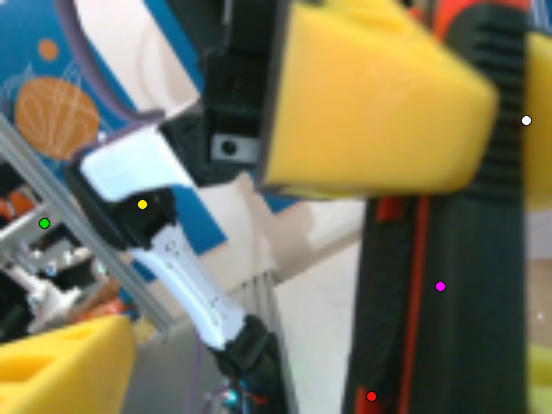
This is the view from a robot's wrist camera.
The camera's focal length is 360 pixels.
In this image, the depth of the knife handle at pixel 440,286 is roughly 5.5 cm.
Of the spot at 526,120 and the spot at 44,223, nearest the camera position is the spot at 526,120.
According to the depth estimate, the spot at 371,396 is 6.4 cm from the camera.
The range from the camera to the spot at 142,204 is 43.7 cm.
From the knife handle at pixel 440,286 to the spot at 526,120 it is 2.7 cm.
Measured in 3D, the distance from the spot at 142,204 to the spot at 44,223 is 58.3 cm.
